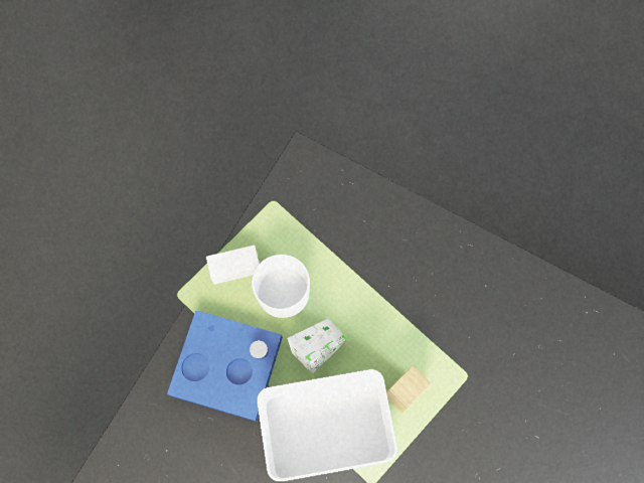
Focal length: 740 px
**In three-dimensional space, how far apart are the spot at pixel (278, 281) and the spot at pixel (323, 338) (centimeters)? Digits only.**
14.6

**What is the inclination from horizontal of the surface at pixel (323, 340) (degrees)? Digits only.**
59

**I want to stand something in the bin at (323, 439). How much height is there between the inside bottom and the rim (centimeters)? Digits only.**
11.8

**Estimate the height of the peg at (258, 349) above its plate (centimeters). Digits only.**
2.0

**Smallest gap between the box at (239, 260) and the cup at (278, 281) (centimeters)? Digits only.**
0.6

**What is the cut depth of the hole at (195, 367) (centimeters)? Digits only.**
0.8

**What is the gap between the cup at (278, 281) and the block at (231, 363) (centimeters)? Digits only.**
3.0

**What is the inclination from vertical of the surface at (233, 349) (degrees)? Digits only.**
90

